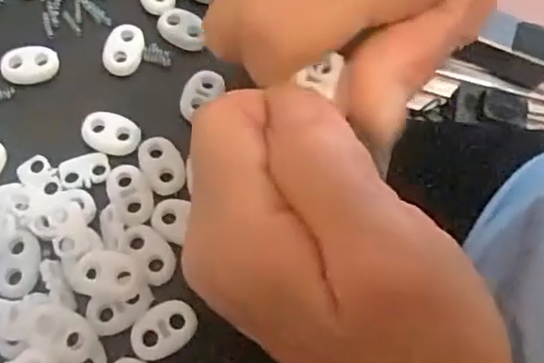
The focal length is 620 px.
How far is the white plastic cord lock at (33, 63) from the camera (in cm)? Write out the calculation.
Edge pixels: (0, 65), (59, 65)
Actual span ≈ 2.4 cm
Apparent span = 59 − 0 = 59 px
Distance from the camera = focal length × actual span ÷ apparent span = 620 × 2.4 ÷ 59 = 25.2 cm
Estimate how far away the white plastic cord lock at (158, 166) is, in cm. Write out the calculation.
Edge pixels: (161, 137), (161, 195)
Actual span ≈ 2.2 cm
Apparent span = 195 − 137 = 58 px
Distance from the camera = focal length × actual span ÷ apparent span = 620 × 2.2 ÷ 58 = 23.5 cm
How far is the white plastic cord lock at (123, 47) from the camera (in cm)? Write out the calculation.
Edge pixels: (123, 24), (123, 77)
Actual span ≈ 2.2 cm
Apparent span = 77 − 24 = 53 px
Distance from the camera = focal length × actual span ÷ apparent span = 620 × 2.2 ÷ 53 = 25.7 cm
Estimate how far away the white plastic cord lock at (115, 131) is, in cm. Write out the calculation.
Edge pixels: (81, 134), (141, 134)
Actual span ≈ 2.3 cm
Apparent span = 141 − 81 = 60 px
Distance from the camera = focal length × actual span ÷ apparent span = 620 × 2.3 ÷ 60 = 23.8 cm
